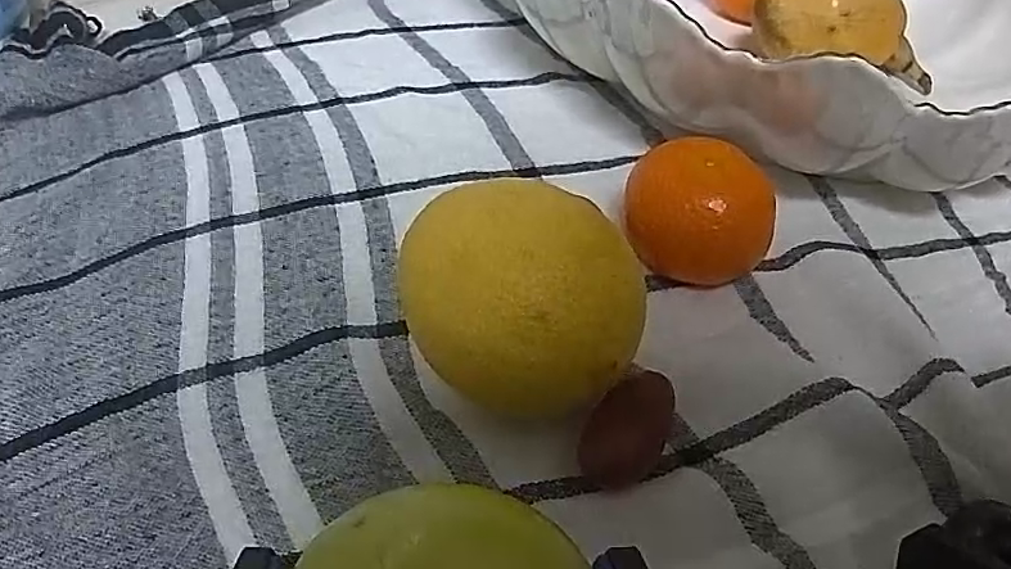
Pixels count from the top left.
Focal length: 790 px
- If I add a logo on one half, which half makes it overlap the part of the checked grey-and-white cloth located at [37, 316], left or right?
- left
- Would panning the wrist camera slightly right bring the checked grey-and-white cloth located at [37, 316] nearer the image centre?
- no
